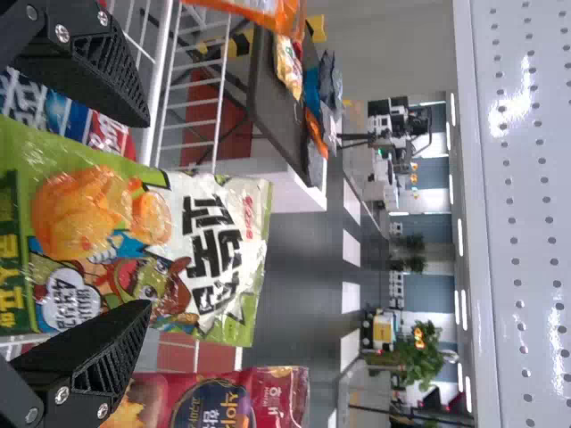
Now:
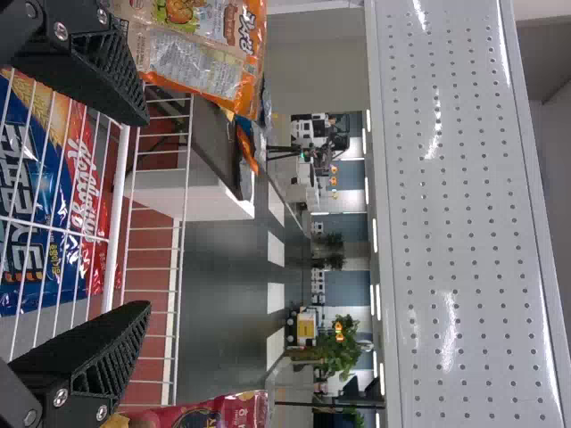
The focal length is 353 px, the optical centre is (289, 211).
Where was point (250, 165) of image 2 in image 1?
[318, 148]
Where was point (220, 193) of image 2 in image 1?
[290, 180]
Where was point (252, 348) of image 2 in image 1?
[326, 346]
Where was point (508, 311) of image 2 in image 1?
out of view
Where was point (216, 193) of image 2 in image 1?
[285, 180]
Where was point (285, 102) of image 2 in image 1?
[358, 87]
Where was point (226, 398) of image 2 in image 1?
[254, 370]
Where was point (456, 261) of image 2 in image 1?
out of view
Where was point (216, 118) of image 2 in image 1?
[282, 96]
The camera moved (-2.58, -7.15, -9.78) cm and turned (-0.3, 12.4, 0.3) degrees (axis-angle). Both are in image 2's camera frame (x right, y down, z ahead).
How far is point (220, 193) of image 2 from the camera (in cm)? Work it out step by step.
Match in image 1: (290, 180)
Lens distortion: small
With the camera's turn undone = (290, 180) rotated by (0.3, -12.4, -0.3) degrees = (212, 178)
Disparity in y = 178 - 193 = -15 px
Pixels from centre = 178 - 211 = -33 px
Depth = (focal length × move down - pixels from centre × move ahead) / disparity = (353 × (-7.15) - (-33) × (-9.78)) / (-15) = (-2523.95 - 322.74) / (-15) = -2846.69 / (-15) = 189.8 cm
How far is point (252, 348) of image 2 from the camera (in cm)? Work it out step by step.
Match in image 1: (326, 346)
Lens distortion: small
With the camera's turn undone = (326, 346) rotated by (0.3, -12.4, -0.3) degrees = (250, 344)
Disparity in y = 344 - 348 = -4 px, too small to triangulate
Estimated depth ≈ 471.0 cm
